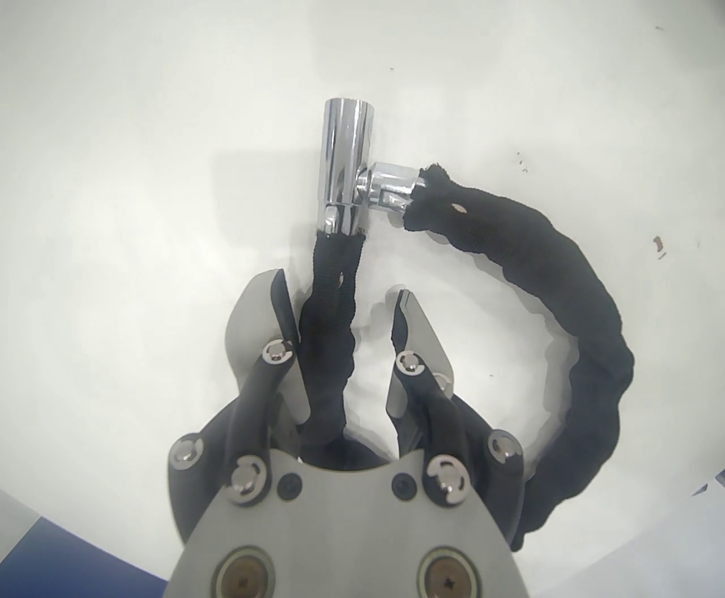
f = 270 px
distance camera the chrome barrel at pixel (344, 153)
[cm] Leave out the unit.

9.3

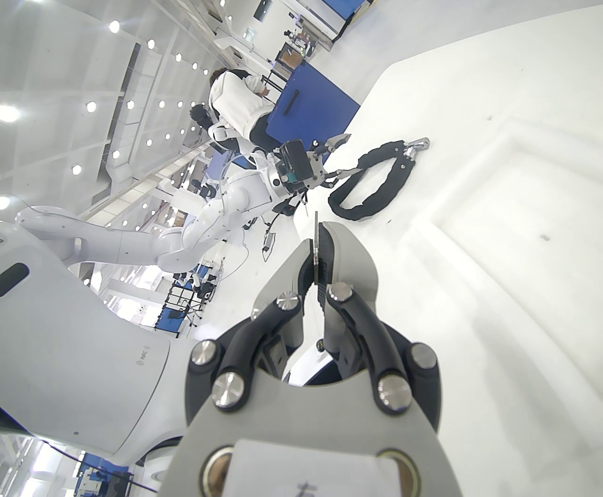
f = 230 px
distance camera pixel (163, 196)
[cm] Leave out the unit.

577.5

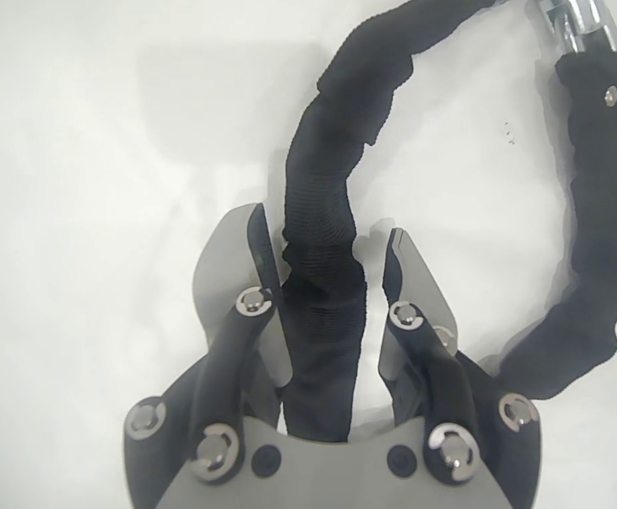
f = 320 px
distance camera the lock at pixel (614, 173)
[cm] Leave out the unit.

10.0

